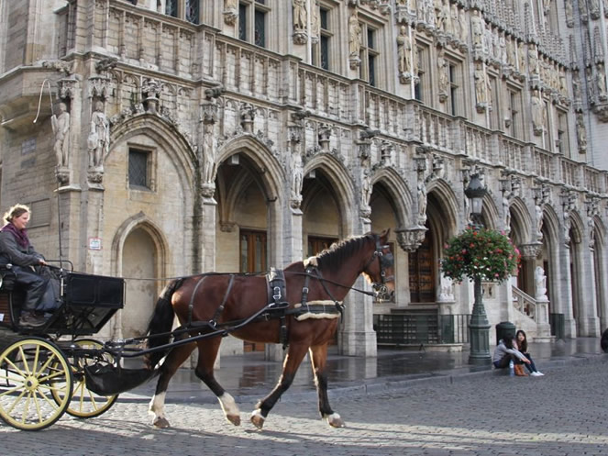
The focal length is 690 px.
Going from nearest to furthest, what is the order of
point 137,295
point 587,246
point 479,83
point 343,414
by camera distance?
1. point 343,414
2. point 137,295
3. point 479,83
4. point 587,246

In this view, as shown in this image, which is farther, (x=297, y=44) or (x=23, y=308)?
(x=297, y=44)

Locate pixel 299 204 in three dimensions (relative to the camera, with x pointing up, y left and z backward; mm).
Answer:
(586, 118, -16887)

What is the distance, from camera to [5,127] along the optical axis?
14066 mm

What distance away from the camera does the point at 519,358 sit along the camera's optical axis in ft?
47.1

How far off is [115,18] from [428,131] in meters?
11.7

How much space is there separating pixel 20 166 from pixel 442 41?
15.7 metres

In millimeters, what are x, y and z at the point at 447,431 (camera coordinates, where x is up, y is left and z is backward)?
(-2221, -1565, -7602)

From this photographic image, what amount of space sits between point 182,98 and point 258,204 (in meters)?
6.07

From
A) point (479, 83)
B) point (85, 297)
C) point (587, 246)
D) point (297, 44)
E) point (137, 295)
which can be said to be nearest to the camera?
point (85, 297)

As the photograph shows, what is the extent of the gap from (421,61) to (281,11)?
7390 mm

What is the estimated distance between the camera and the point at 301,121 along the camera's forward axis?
55.9ft

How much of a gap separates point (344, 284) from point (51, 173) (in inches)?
290

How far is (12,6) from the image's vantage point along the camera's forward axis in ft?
47.1

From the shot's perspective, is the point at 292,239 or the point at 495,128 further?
the point at 495,128

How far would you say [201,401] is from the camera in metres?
9.91

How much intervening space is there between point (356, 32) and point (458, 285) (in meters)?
8.61

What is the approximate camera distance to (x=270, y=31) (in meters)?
18.0

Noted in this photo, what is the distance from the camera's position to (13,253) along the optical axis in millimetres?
6765

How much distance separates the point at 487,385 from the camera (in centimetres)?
1270

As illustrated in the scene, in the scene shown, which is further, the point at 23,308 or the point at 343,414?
the point at 343,414

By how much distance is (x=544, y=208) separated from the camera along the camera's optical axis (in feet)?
92.6

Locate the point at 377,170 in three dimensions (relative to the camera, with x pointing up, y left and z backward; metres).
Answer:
(1.64, -2.07, -19.64)
